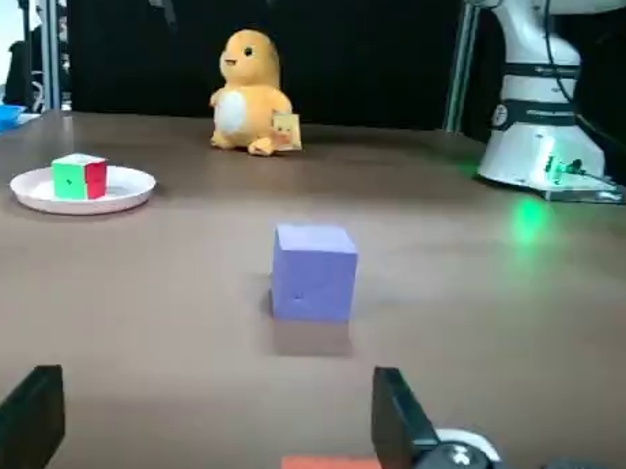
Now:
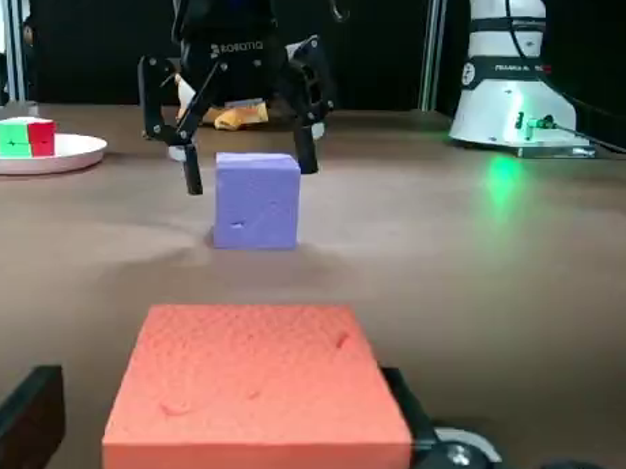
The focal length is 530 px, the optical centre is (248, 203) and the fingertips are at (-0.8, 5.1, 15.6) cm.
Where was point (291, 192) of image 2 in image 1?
[348, 273]
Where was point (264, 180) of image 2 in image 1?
[324, 261]
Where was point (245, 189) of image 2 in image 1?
[305, 268]
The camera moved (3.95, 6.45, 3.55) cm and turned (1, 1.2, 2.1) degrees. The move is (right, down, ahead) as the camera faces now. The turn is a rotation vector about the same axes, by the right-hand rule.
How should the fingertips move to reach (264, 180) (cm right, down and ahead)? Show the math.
Match in image 1: (324, 261)
Lens distortion: small
With the camera's turn undone = (324, 261) rotated by (-1, -1.2, -2.1) degrees = (315, 268)
Disparity in y = 268 - 180 = 88 px
Pixels from centre = 268 - 203 = 65 px
Depth = (focal length * move down - pixels from centre * move ahead) / disparity = (530 * 6.45 - 65 * 3.55) / 88 = (3418.5 - 230.75) / 88 = 3187.75 / 88 = 36.2 cm
Right of the camera = (x - centre x) * depth / focal length = (264 - 248) * 36.2 / 530 = 1.1 cm
Down from the camera = (y - centre y) * depth / focal length = (180 - 203) * 36.2 / 530 = -1.6 cm
From the fingertips = (right, down, depth) - fingertips = (1.1, -1.6, 36.2) - (-0.8, 5.1, 15.6) = (1.9, -6.7, 20.6) cm
Between the fingers? no
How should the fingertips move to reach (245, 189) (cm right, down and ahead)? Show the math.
Match in image 1: (305, 268)
Lens distortion: small
With the camera's turn undone = (305, 268) rotated by (-1, -1.2, -2.1) degrees = (296, 275)
Disparity in y = 275 - 189 = 86 px
Pixels from centre = 275 - 203 = 72 px
Depth = (focal length * move down - pixels from centre * move ahead) / disparity = (530 * 6.45 - 72 * 3.55) / 86 = (3418.5 - 255.6) / 86 = 3162.9 / 86 = 36.8 cm
Right of the camera = (x - centre x) * depth / focal length = (245 - 248) * 36.8 / 530 = -0.2 cm
Down from the camera = (y - centre y) * depth / focal length = (189 - 203) * 36.8 / 530 = -1.0 cm
From the fingertips = (right, down, depth) - fingertips = (-0.2, -1.0, 36.8) - (-0.8, 5.1, 15.6) = (0.6, -6.1, 21.2) cm
Between the fingers? no
